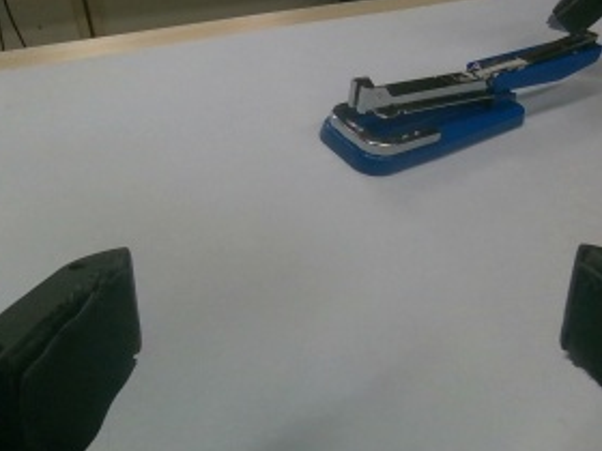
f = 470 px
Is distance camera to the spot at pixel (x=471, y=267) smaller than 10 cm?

no

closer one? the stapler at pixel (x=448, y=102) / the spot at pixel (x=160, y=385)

the spot at pixel (x=160, y=385)

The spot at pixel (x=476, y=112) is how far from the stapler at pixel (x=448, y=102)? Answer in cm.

2.7 cm

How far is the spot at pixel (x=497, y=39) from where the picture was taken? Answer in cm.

42.8 cm

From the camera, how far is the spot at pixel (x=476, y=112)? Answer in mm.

288 mm

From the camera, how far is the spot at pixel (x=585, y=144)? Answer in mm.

292 mm

